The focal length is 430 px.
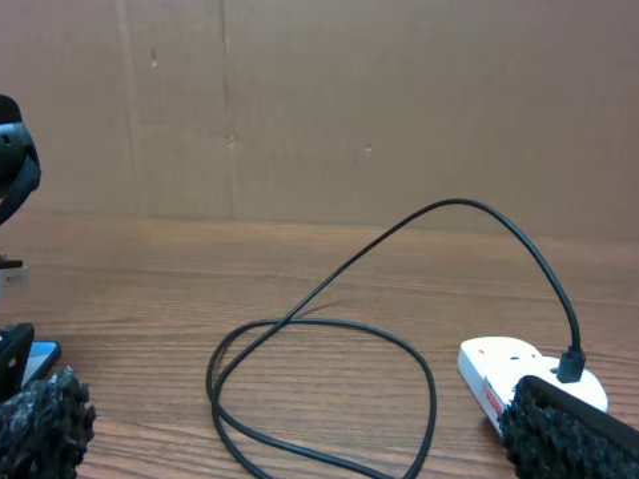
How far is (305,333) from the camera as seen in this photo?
406mm

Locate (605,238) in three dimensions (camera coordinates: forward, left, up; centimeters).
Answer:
(60.9, -39.5, 0.1)

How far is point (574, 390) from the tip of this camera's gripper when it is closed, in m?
0.243

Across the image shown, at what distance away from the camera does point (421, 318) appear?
43.0cm

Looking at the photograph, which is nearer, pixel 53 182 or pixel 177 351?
pixel 177 351

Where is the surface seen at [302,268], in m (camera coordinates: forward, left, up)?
(0.518, 0.020, -0.034)

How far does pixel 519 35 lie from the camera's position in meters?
0.520

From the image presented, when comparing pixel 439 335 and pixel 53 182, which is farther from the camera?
pixel 53 182

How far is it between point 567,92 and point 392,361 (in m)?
0.413

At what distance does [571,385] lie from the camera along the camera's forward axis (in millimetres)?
272

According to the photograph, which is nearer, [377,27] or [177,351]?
[177,351]

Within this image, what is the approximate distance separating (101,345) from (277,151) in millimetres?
340

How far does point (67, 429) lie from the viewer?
0.273 feet

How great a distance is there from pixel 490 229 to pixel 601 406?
37.9 cm

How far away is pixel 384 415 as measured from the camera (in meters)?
0.321

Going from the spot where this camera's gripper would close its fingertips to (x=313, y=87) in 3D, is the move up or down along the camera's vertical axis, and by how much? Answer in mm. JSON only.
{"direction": "up", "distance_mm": 234}

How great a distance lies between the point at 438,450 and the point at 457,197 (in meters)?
0.388

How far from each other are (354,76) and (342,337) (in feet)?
1.108

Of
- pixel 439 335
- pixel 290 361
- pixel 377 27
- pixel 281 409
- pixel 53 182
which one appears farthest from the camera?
pixel 53 182

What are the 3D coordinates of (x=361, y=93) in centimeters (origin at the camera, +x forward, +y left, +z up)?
(56.3, -5.4, 19.0)

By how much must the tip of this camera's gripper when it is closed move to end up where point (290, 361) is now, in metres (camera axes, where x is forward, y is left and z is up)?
(0.277, 0.021, -0.070)

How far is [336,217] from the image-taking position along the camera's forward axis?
0.635 m

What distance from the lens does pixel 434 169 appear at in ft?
1.952

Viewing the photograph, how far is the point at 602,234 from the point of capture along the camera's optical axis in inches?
24.09

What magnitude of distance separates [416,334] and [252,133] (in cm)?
35.3

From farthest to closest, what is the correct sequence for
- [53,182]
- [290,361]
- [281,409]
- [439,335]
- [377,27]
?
1. [53,182]
2. [377,27]
3. [439,335]
4. [290,361]
5. [281,409]

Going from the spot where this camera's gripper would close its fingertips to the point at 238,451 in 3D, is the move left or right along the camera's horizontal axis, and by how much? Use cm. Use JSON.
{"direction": "left", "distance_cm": 5.0}
